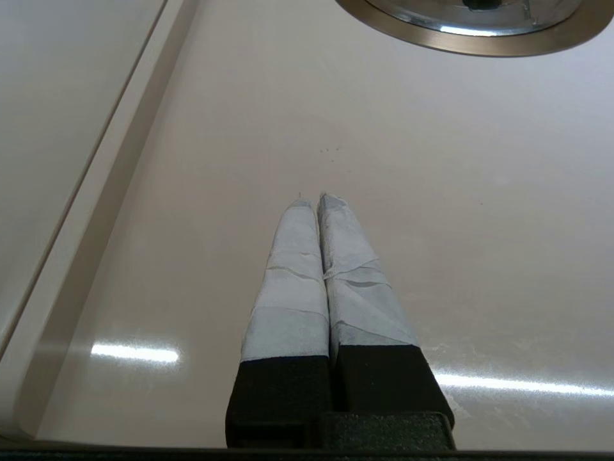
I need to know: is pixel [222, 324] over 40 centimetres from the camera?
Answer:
no
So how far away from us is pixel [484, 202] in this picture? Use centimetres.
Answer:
approx. 29.9 centimetres
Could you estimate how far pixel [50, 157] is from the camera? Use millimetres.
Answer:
approx. 299 millimetres
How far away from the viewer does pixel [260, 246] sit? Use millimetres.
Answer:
approx. 270 millimetres
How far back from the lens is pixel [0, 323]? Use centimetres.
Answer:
approx. 19.3 centimetres
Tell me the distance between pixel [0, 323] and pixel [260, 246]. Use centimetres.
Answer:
approx. 14.7 centimetres
